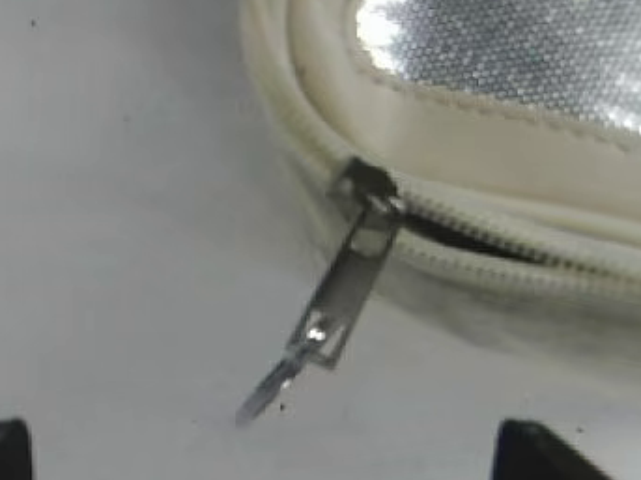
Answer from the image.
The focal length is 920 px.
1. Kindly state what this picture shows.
The picture shows a close view of a cream-coloured zipped case with a metal pull tab, lying on a pale surface.
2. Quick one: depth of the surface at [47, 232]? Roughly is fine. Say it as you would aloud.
Two hundred eighty millimetres.
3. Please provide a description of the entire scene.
A cream-coloured case with a shiny, silvery textured panel rests on a pale surface. Its zip is slightly open, and a metal pull tab with a further piece attached to its end extends over the surface. Dark, blurred shapes, likely the gripper's fingertips, are visible at the bottom edge, and a few small dark specks are scattered on the surface.
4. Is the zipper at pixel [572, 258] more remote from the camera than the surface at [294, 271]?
No.
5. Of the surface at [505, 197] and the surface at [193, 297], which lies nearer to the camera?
The surface at [505, 197].
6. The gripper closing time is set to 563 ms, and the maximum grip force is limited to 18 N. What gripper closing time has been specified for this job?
563 ms
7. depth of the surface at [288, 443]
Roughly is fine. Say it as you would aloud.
Two hundred sixty-four millimetres.
